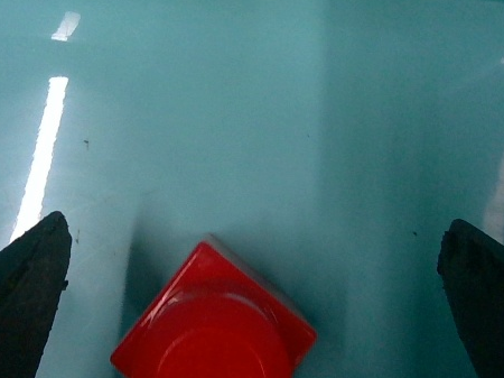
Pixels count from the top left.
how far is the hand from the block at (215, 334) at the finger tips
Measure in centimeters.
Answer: 3.1 cm
